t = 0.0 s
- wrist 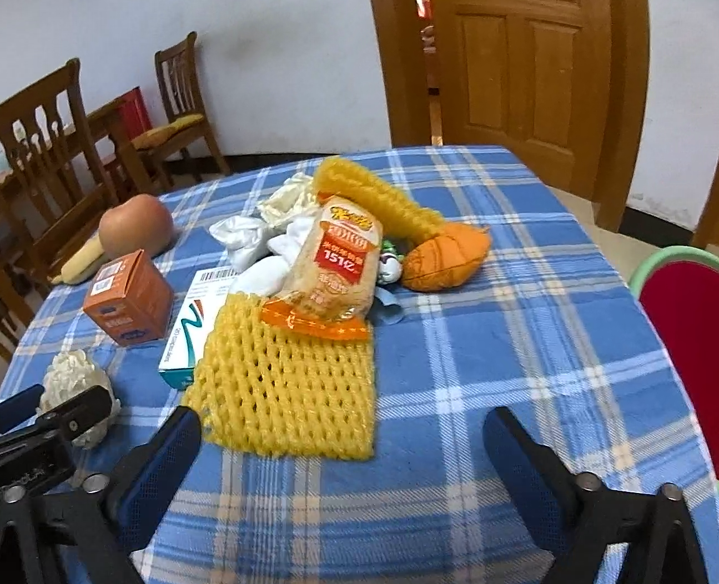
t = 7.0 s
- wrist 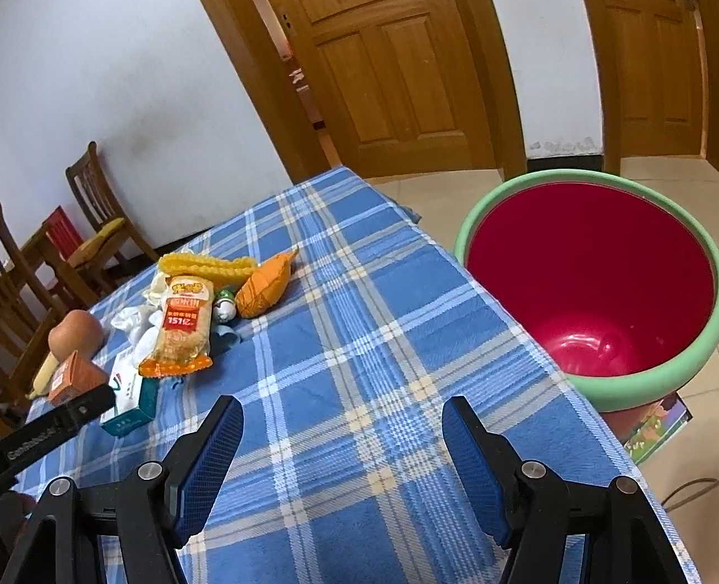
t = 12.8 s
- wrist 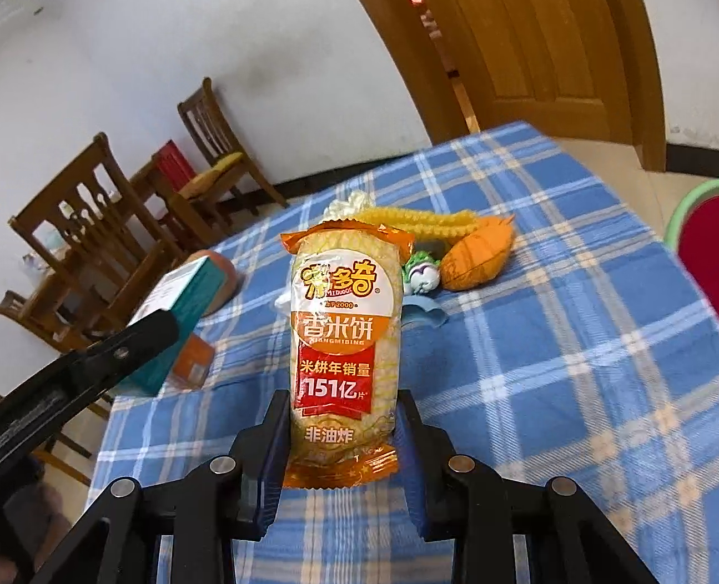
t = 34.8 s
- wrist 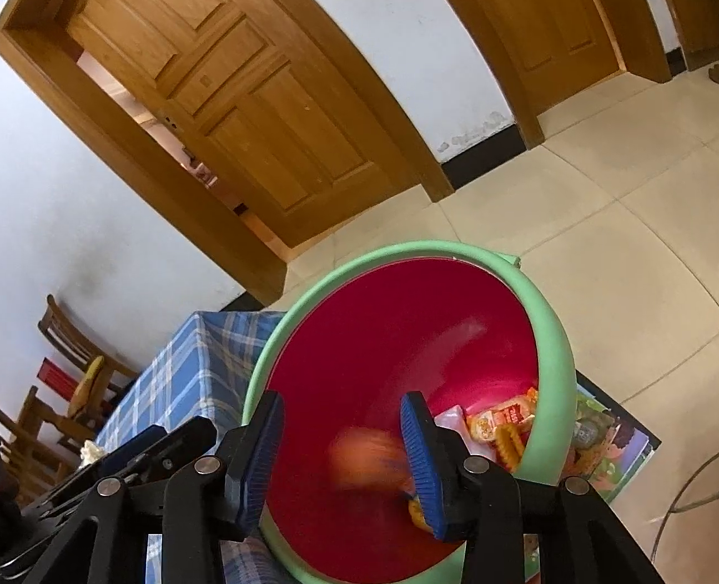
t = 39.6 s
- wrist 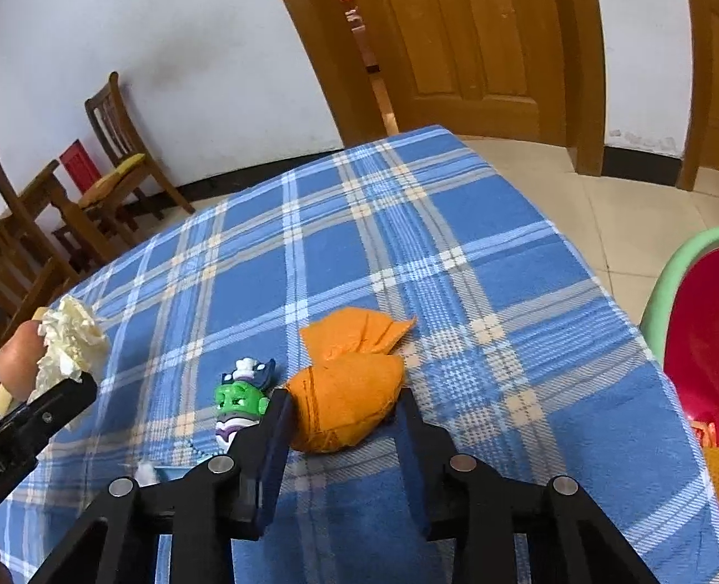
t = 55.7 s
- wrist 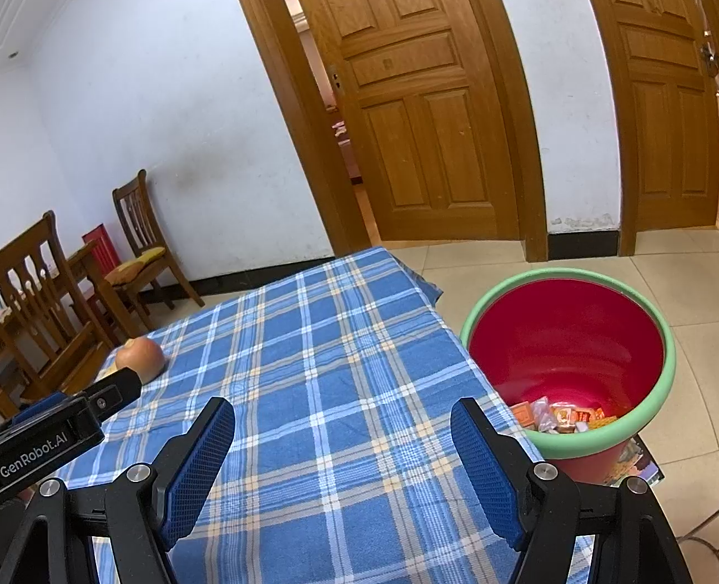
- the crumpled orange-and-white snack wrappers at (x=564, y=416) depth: 44 centimeters
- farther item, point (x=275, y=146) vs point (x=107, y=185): point (x=107, y=185)
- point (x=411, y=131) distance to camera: 150 centimeters
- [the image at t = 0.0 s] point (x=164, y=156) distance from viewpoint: 136 centimeters
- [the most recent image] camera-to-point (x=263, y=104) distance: 130 centimeters
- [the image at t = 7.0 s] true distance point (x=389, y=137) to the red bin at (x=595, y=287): 139 centimeters
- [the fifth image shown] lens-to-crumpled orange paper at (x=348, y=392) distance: 11 centimeters
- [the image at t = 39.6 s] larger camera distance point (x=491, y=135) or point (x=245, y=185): point (x=245, y=185)
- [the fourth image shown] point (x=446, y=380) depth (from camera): 37 centimeters
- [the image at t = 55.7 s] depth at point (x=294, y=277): 56 centimeters
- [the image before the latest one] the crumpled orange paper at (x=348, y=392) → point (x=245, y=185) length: 168 centimeters
